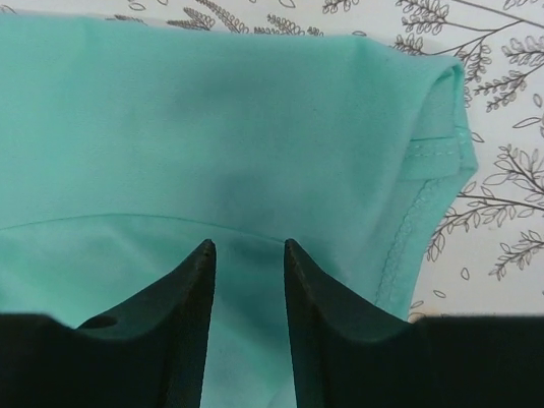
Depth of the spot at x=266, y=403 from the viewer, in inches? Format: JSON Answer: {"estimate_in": 7.1}
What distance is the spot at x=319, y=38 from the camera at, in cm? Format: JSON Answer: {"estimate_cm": 14.7}
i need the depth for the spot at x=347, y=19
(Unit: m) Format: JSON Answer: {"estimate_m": 0.145}
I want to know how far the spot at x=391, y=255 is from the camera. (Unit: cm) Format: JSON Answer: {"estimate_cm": 16.1}
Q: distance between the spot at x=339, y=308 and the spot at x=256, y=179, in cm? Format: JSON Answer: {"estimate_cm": 8.3}
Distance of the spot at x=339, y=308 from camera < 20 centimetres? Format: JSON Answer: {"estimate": true}
